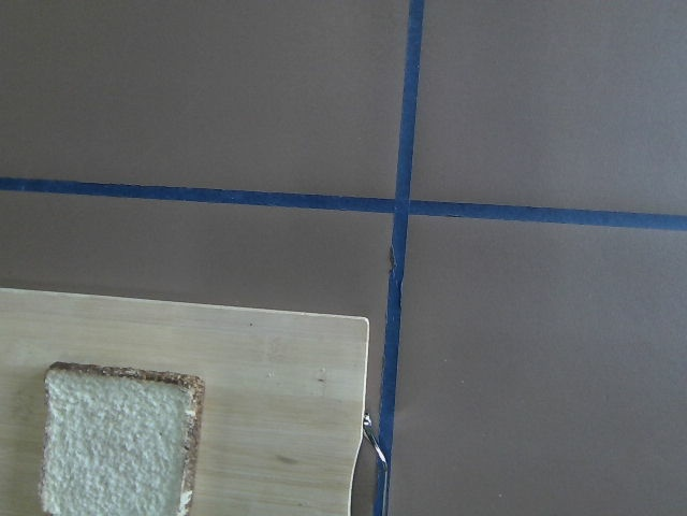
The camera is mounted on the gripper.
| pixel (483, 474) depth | 34.0 cm |
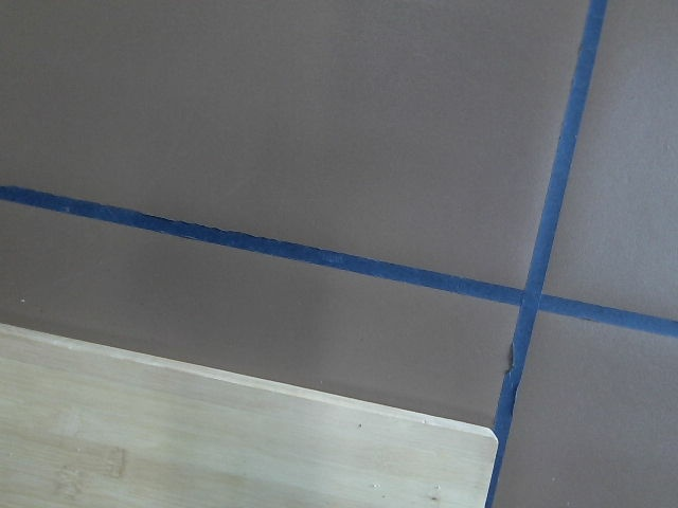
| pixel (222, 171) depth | 29.9 cm |
